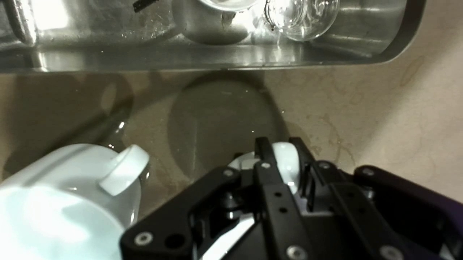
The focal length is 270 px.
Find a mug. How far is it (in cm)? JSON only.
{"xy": [69, 197], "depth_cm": 14.1}
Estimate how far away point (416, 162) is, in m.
0.25
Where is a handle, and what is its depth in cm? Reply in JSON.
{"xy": [129, 163], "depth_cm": 15.4}
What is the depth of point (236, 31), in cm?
36.1
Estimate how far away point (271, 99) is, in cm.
20.9
